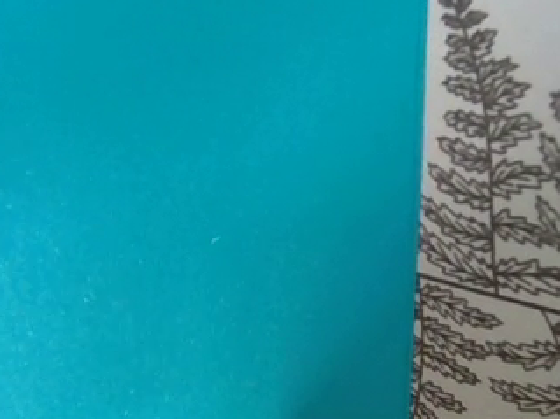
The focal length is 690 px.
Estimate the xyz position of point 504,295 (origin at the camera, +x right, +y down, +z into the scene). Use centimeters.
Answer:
(2.1, 0.8, 6.4)

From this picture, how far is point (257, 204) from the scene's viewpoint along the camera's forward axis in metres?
0.08

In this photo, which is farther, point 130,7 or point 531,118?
point 130,7

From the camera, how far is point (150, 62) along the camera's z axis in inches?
3.34

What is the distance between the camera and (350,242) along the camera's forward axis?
74mm

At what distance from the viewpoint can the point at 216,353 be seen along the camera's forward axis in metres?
0.09

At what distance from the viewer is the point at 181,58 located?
0.08 meters

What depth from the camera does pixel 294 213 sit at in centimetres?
7.7

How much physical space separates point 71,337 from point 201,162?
52 millimetres

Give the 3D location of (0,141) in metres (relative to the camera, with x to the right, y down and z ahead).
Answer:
(-0.046, -0.011, 0.116)

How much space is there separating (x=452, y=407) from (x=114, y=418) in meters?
0.07

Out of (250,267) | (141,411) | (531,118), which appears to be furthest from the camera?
(141,411)

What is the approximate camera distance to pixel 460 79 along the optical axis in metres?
0.06

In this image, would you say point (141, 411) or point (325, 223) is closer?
point (325, 223)

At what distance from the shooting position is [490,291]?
65mm

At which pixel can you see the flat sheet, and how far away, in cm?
[111, 134], 9.4 cm

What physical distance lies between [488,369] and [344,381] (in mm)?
19
